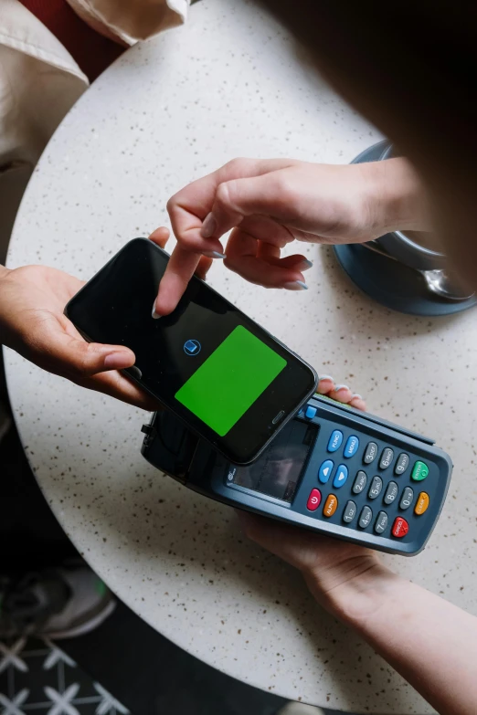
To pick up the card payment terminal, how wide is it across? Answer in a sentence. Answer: The span of the card payment terminal from edge to edge is 3.0 inches.
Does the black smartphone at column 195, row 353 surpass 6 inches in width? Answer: no
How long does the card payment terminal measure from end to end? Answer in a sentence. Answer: Judging from the image, the card payment terminal is about 7.2 inches long.
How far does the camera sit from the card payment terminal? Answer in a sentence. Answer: The camera's distance to the card payment terminal comes out to 17.2 inches.
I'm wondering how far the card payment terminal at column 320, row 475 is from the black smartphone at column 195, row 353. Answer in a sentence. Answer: Between the black smartphone at column 195, row 353 and the card payment terminal at column 320, row 475, the distance is 4.1 inches.
